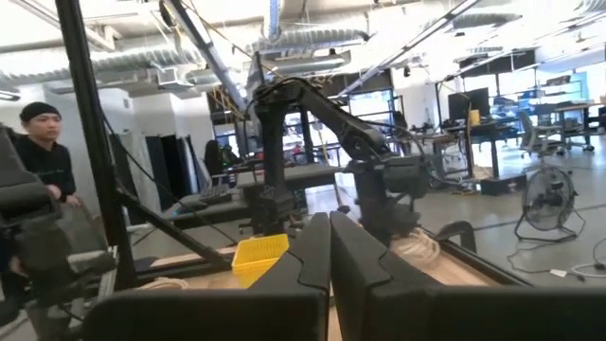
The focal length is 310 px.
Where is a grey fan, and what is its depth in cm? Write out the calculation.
Position in the image: (547, 198)
Edge pixels: (521, 203), (572, 204)
Size in pixels = √((572 − 521)² + (204 − 203)²) = 51 px
Real size ≈ 43.2 cm
Distance from the camera = focal length × real size ÷ size in pixels = 310 × 43.2 ÷ 51 = 262.6 cm
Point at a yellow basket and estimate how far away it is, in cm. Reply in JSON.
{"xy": [259, 251], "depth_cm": 68.9}
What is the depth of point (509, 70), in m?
4.92
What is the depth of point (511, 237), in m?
2.85
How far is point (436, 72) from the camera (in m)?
5.14
